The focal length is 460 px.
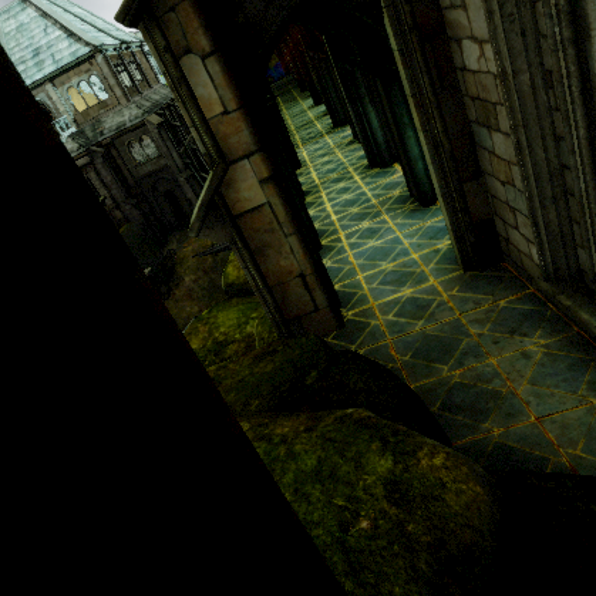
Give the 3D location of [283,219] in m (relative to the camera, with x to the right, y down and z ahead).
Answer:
(-0.23, -1.14, 6.45)

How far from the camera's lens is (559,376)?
5526 mm

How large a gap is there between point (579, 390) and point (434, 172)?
125 inches

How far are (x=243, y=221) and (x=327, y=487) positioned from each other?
422cm

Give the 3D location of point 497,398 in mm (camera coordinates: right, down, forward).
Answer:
(2165, 1077, 5581)

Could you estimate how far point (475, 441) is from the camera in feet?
17.3

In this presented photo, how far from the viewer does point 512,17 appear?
4471 millimetres

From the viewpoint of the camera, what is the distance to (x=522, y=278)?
697 cm

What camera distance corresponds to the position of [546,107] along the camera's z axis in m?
4.87

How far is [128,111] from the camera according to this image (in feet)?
99.1

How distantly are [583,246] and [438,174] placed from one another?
1.97 meters

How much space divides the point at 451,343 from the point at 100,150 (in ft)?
98.1

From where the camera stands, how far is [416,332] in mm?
6893

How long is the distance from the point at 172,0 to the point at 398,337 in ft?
17.6

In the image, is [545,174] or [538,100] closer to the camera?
[538,100]

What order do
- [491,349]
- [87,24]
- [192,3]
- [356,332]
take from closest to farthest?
[192,3]
[491,349]
[356,332]
[87,24]

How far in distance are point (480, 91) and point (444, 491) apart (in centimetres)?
458

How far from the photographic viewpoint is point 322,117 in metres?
19.9

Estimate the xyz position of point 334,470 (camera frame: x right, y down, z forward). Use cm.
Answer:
(21, 107, 308)

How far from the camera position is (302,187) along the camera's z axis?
13612mm

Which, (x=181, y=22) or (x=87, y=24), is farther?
(x=87, y=24)

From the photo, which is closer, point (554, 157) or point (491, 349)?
point (554, 157)

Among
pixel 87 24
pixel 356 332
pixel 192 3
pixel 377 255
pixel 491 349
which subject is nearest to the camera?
pixel 192 3
